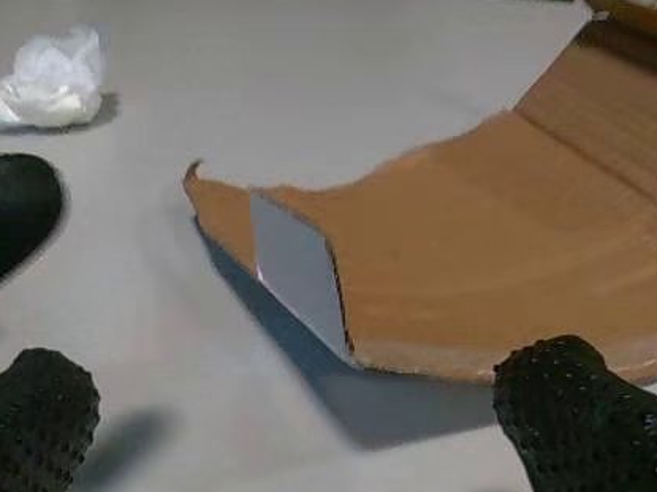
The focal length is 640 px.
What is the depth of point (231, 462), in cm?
15.8
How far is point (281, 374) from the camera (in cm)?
18.1
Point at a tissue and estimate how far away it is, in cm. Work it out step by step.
Location: (51, 89)
Opposite edges: (40, 37), (40, 127)
Apparent size = 127 - 37 = 90 px
Real size ≈ 4.6 cm
Depth = focal length * real size / apparent size = 640 * 4.6 / 90 = 32.7 cm
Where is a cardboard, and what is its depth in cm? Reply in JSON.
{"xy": [592, 214], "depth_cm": 23.3}
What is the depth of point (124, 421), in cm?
17.0
